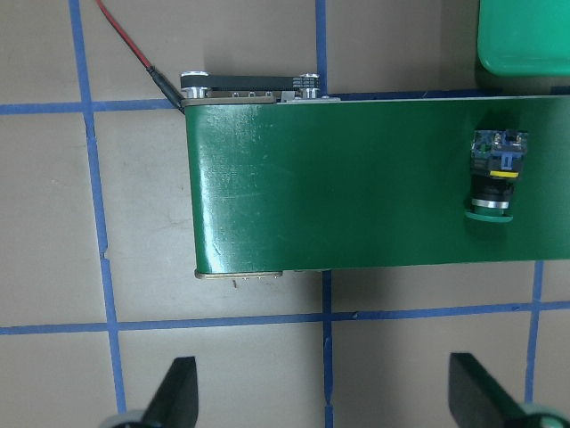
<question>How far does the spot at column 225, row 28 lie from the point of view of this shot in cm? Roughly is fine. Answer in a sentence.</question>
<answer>The distance between the lens and the spot at column 225, row 28 is 41 cm.</answer>
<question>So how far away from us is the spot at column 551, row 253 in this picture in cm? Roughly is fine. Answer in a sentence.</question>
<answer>In camera coordinates, the spot at column 551, row 253 has a depth of 39 cm.</answer>
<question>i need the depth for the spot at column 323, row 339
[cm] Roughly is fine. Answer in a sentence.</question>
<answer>In camera coordinates, the spot at column 323, row 339 has a depth of 48 cm.</answer>
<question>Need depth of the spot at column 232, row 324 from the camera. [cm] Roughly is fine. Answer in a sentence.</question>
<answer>From where the picture was taken, the spot at column 232, row 324 is about 47 cm away.</answer>
